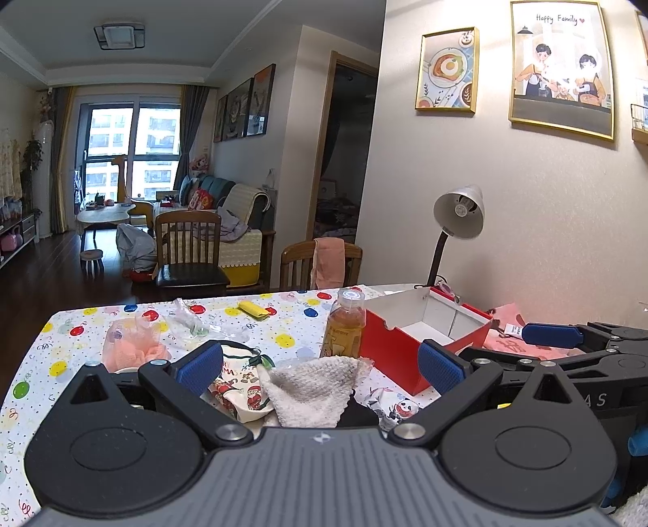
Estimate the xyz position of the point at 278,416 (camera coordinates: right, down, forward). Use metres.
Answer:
(-0.062, 0.213, 0.400)

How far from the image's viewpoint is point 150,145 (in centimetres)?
387.3

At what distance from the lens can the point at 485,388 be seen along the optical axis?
0.072 m

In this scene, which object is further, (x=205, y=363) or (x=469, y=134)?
(x=469, y=134)

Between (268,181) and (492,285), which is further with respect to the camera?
(268,181)

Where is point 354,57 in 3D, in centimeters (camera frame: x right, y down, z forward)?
(28.3, -177.8, 209.0)

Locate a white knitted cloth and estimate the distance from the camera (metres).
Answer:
(313, 388), 0.432 metres

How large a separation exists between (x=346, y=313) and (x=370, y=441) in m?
0.415

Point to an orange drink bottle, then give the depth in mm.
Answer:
(346, 325), 466 mm

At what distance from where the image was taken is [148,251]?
224.8 centimetres

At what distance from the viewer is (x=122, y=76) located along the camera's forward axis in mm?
2773

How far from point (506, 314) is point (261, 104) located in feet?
8.578

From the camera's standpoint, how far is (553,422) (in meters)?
0.048

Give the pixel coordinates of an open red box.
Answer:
(404, 344)

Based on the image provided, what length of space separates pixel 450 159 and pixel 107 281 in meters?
2.777

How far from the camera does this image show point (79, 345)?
46.8 cm

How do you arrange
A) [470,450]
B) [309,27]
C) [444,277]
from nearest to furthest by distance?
[470,450] → [444,277] → [309,27]

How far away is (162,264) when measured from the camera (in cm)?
175.5

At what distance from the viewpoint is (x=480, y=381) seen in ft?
0.250

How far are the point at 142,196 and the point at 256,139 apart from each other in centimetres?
259.5
